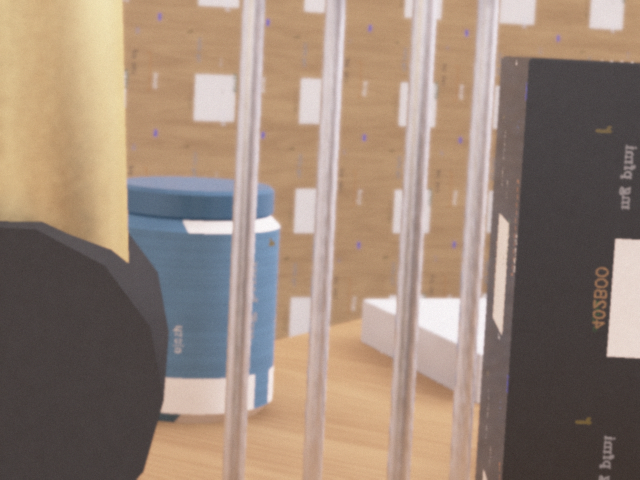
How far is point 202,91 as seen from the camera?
353.4 cm

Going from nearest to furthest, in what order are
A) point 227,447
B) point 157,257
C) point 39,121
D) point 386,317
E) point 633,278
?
point 633,278, point 39,121, point 227,447, point 157,257, point 386,317

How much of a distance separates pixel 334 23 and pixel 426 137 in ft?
0.378

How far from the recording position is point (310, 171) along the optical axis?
3665mm

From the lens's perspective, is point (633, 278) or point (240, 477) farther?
point (240, 477)

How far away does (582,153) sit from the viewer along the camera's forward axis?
1.183ft

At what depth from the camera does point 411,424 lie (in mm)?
568

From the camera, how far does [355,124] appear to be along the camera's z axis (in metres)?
3.694

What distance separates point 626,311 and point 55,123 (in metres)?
0.147

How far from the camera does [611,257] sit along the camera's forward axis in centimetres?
36.3

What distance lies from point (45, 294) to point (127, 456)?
4.5 cm

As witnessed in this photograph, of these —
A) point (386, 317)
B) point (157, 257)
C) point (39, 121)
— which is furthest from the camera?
point (386, 317)

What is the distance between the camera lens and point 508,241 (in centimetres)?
38.3

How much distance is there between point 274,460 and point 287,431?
0.181 ft

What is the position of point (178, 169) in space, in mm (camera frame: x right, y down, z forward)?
(-320, -160, 3537)

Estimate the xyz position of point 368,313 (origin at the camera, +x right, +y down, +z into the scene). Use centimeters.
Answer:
(3.1, 4.7, 100.1)

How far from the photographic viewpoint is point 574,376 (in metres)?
0.367

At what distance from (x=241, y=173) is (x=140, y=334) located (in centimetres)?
20.3

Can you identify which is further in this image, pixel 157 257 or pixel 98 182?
pixel 157 257

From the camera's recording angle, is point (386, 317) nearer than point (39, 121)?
No

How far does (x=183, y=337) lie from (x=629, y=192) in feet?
1.417

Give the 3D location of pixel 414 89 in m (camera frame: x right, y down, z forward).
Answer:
(0.033, -0.053, 0.551)

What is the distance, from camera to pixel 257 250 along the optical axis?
0.777 metres
